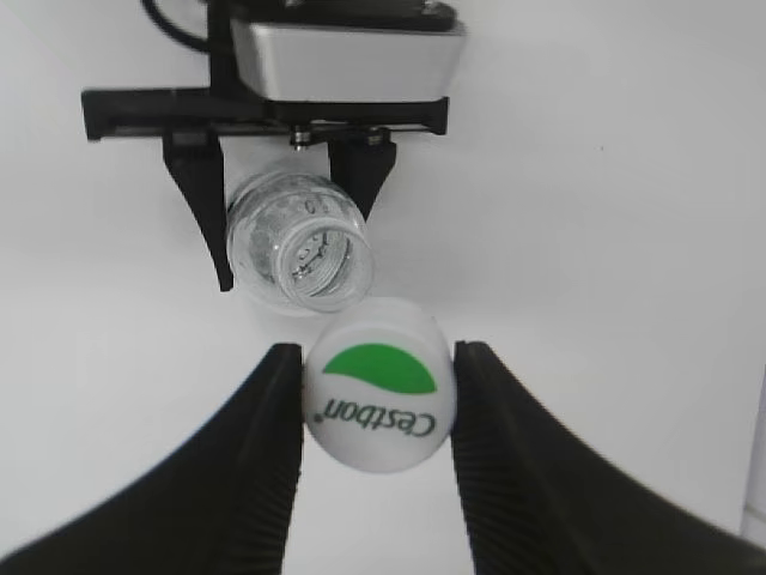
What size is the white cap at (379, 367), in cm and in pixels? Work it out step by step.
Physical span ≈ 3.3 cm
Edge pixels: (379, 298), (379, 471)
Apparent span = 471 - 298 = 173 px
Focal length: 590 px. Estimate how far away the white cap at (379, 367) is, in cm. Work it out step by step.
Distance from the camera = focal length · physical span / apparent span = 590 · 3.3 / 173 = 11.3 cm
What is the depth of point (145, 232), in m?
0.33
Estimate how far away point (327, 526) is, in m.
0.39
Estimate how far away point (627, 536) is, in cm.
6.1
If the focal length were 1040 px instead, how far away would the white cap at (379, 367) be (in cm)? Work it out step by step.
Distance from the camera = focal length · physical span / apparent span = 1040 · 3.3 / 173 = 19.8 cm
